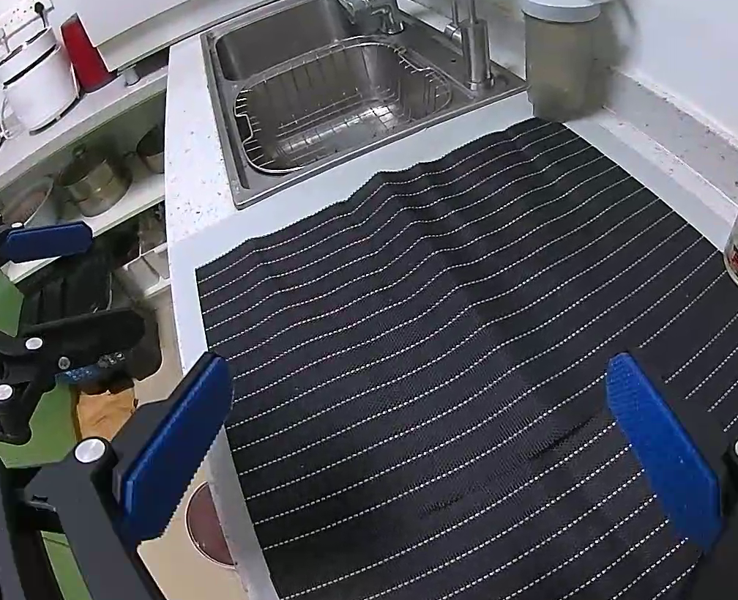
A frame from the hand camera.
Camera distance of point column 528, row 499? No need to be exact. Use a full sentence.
The range from the camera to point column 528, row 499 is 26 centimeters.
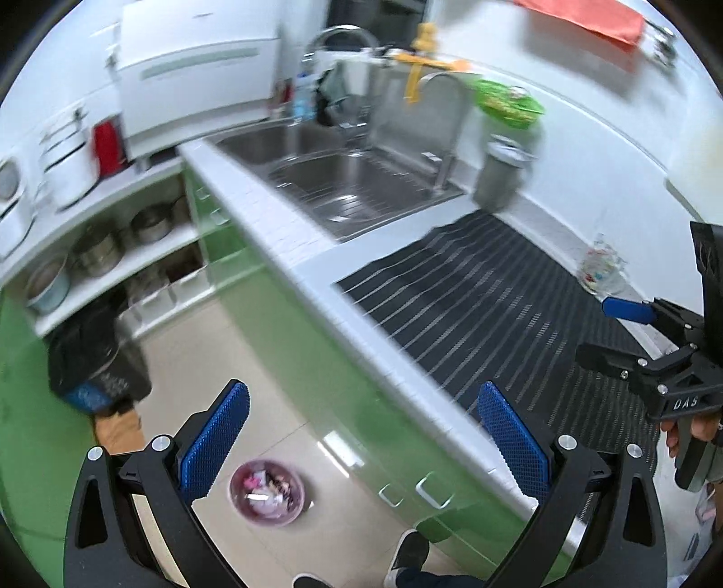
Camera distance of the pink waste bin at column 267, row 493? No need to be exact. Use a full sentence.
The range from the camera to the pink waste bin at column 267, row 493 is 70 centimeters.
